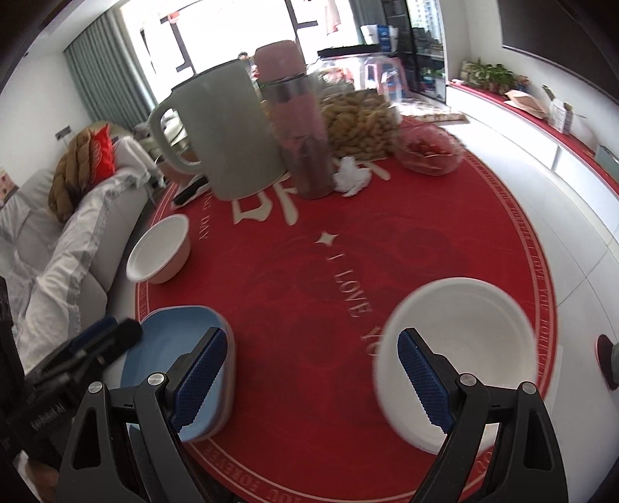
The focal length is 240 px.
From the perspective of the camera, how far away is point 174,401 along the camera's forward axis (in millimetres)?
61

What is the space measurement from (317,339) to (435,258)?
152mm

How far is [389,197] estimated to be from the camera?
310mm

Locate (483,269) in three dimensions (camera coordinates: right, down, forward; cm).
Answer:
(18.6, 0.5, 21.3)

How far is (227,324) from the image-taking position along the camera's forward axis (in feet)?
0.687

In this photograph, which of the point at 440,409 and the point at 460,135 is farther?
the point at 460,135

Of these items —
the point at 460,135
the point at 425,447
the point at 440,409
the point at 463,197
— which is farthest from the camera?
the point at 460,135

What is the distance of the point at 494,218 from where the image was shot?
24.9 cm

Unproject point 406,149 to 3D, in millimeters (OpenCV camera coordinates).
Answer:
(140, -171, 305)

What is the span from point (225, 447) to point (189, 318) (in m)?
0.137

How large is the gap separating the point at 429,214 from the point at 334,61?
320.3 cm

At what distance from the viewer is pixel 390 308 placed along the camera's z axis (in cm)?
21.6

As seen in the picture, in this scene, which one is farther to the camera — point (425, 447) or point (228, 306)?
point (228, 306)

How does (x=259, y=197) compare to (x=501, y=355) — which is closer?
(x=501, y=355)

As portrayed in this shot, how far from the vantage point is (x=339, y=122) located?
0.342 m

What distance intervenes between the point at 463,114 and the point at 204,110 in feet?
6.335

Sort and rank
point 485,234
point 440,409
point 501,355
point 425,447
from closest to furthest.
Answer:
point 440,409 < point 425,447 < point 501,355 < point 485,234

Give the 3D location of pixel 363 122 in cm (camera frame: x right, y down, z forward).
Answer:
(8.5, -23.3, 33.4)

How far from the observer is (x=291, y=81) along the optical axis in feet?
0.693

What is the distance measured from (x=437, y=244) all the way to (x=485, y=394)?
21.8cm

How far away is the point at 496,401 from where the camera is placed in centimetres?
5.5

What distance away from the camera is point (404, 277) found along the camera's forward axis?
23.3 cm

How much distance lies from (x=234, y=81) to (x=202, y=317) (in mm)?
331
